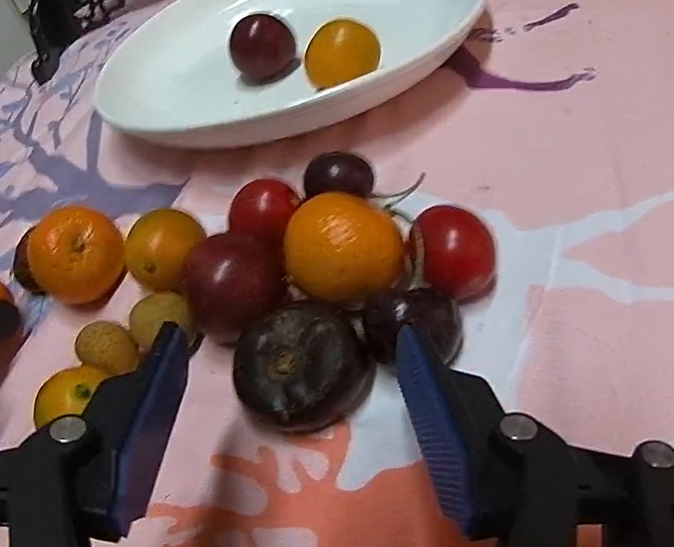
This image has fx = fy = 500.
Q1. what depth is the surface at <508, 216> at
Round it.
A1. Close to 18cm.

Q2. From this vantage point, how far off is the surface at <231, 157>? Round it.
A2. Around 24cm.

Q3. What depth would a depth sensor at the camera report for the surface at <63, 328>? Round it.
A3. Close to 20cm.

